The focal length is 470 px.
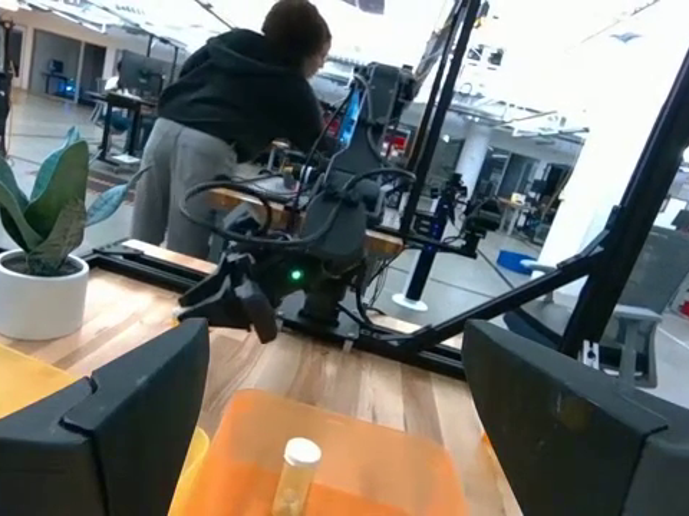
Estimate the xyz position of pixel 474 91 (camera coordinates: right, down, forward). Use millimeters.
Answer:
(1337, -1741, 4972)

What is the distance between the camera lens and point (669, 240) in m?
1.974

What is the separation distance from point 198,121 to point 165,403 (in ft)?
4.718

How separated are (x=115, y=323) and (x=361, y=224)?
1.114 ft

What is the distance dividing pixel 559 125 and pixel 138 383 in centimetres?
568.7

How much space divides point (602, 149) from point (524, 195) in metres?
1.187

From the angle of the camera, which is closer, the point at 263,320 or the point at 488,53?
the point at 263,320

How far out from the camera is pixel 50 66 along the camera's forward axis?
4.941 meters

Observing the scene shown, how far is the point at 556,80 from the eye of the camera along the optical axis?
4.864m

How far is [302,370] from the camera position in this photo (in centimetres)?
60.1

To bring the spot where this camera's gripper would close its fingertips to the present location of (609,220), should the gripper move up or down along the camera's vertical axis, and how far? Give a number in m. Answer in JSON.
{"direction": "up", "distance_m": 0.071}

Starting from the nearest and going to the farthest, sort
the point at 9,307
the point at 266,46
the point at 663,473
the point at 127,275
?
the point at 663,473 → the point at 9,307 → the point at 127,275 → the point at 266,46

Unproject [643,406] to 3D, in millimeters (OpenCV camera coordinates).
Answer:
(43, 21, 70)

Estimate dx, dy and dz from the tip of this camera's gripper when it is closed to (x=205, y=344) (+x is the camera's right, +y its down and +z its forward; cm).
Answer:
(-3.1, -0.1, -1.0)

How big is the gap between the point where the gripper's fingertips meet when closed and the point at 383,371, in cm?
57.6

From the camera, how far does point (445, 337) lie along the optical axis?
27.86 inches

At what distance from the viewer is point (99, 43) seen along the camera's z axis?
16.507 ft

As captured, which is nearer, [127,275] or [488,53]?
[127,275]

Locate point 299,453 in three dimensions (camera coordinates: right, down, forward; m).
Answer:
(-0.034, 0.146, 0.344)

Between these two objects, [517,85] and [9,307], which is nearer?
[9,307]

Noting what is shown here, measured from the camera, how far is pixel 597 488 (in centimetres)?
6.9

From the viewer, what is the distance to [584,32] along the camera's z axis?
444.9 centimetres

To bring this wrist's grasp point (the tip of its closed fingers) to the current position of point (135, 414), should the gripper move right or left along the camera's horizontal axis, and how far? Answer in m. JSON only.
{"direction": "left", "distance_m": 0.031}

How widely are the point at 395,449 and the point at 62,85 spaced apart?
6027 millimetres

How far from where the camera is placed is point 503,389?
0.092 meters

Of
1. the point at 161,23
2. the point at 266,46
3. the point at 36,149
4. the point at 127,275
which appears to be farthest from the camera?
the point at 161,23
